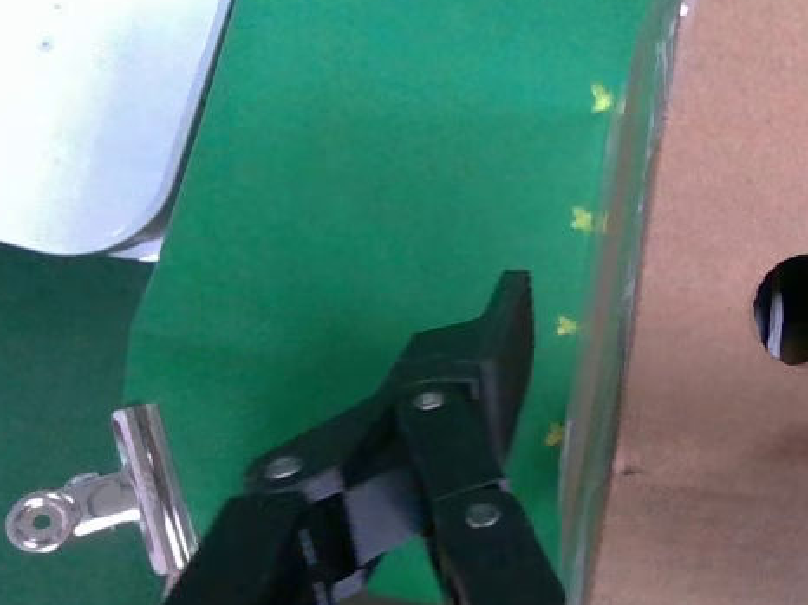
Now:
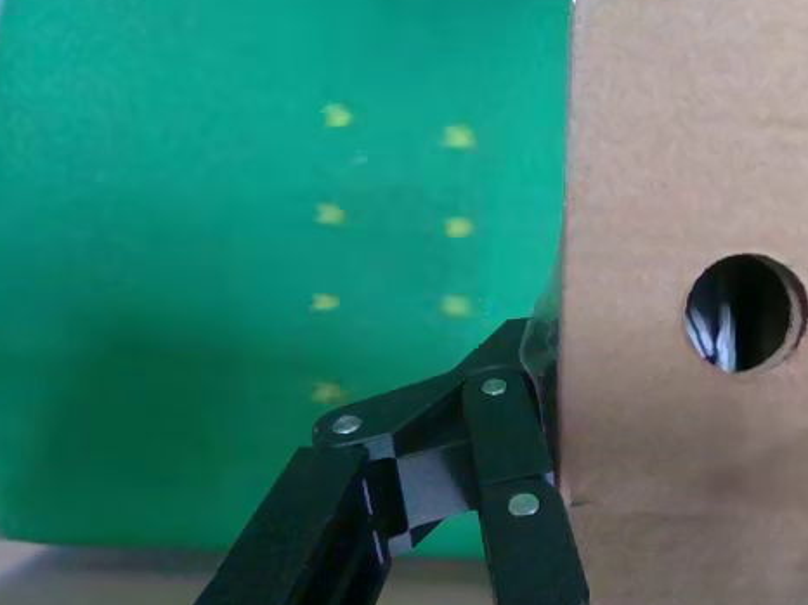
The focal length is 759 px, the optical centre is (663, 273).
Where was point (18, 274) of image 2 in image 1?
[242, 262]
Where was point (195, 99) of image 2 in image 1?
[441, 70]
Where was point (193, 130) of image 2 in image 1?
[437, 107]
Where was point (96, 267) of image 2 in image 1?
[321, 261]
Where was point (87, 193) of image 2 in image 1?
[319, 174]
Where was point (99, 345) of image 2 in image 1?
[318, 352]
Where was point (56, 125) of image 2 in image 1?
[293, 93]
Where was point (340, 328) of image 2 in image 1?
[582, 359]
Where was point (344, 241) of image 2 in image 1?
[594, 253]
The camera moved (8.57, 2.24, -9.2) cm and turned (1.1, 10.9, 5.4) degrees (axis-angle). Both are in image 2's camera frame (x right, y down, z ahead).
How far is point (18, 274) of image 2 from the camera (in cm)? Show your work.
Same point in image 1: (242, 262)
Lens distortion: too large to triangulate
Depth ≈ 39.8 cm
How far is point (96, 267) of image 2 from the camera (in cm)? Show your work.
Same point in image 1: (321, 261)
Lens distortion: too large to triangulate
Depth ≈ 40.6 cm
